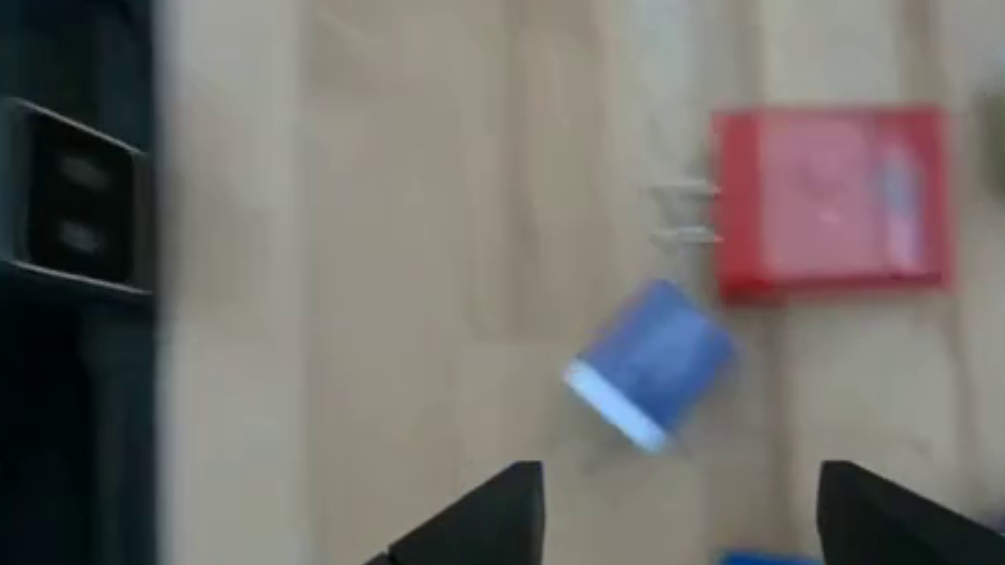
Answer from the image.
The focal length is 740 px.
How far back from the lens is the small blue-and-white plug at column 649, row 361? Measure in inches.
6.8 inches from the camera.
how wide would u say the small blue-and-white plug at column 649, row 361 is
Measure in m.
Just about 0.035 meters.
